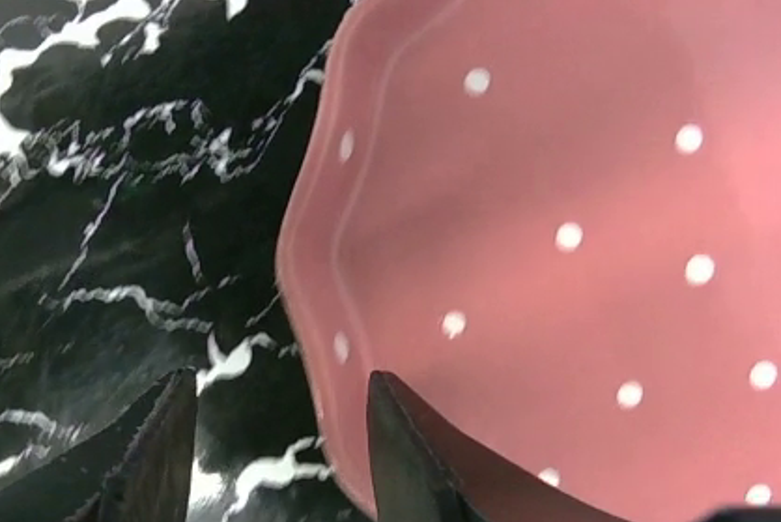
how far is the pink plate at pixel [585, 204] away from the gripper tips 87 millimetres
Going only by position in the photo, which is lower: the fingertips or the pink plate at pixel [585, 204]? the fingertips
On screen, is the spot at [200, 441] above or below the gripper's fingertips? below
